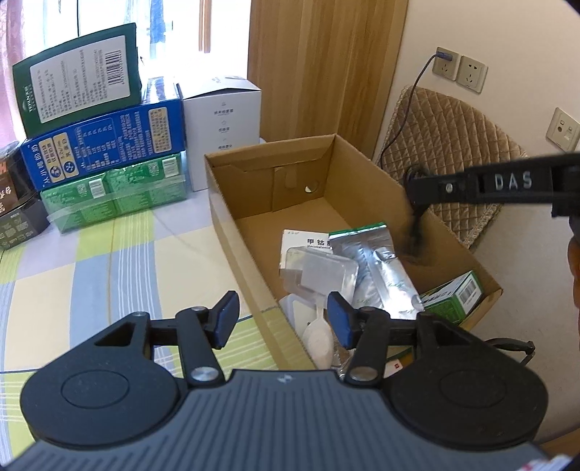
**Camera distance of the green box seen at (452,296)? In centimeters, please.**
21.7 cm

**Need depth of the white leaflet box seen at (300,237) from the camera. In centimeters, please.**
38.5 cm

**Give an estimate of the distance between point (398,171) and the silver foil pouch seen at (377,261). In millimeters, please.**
574 mm

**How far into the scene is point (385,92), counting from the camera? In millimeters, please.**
765 mm

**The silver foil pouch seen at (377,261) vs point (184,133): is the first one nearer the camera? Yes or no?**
Yes

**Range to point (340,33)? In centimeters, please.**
55.6 cm

